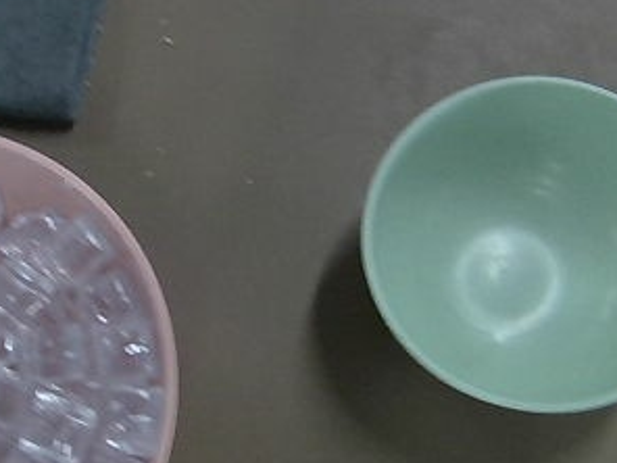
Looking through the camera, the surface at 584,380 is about 0.393 m away.
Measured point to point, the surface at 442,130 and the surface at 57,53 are 0.181 m apart.
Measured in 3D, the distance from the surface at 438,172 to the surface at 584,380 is 0.102 m.
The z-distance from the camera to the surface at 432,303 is 0.419 m.
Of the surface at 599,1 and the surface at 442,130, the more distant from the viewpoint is the surface at 599,1.
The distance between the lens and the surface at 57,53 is 0.448 m.
